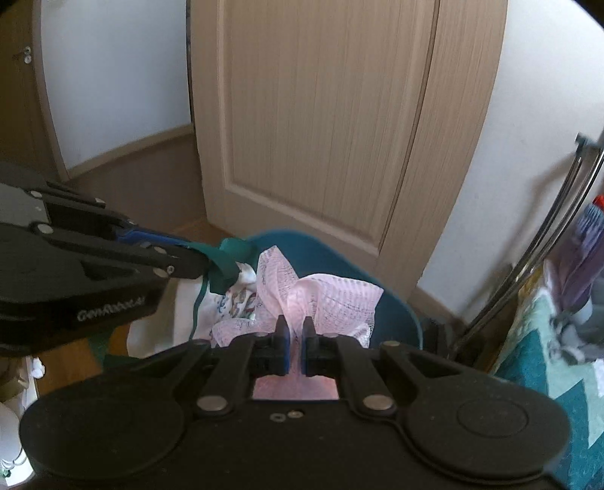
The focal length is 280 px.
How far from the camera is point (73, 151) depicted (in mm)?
1258

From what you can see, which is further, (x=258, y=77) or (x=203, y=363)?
(x=258, y=77)

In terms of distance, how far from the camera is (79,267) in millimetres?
70

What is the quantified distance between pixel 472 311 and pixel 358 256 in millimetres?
371

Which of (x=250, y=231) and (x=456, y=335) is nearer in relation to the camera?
(x=456, y=335)

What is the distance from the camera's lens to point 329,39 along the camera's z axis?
1.430 feet

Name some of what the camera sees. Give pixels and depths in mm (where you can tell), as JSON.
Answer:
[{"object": "pink mesh wrapper", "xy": [321, 298]}, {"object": "green fabric strip", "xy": [227, 259]}, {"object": "bin", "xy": [393, 313], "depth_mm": 272}]

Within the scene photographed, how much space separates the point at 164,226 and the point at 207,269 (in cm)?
99.5

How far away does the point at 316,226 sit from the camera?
2.452ft

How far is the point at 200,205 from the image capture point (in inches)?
45.56

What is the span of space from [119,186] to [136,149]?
512 mm

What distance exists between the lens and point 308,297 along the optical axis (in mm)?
144

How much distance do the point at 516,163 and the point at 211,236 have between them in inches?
37.98

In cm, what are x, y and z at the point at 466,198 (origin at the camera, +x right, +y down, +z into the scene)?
(38.5, -13.1, 55.5)

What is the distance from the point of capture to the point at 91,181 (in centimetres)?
130.3

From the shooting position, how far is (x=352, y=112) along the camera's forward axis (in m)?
0.518

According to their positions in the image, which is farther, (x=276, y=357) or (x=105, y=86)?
(x=105, y=86)

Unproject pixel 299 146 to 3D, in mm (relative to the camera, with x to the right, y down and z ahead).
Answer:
(1, -261, 641)
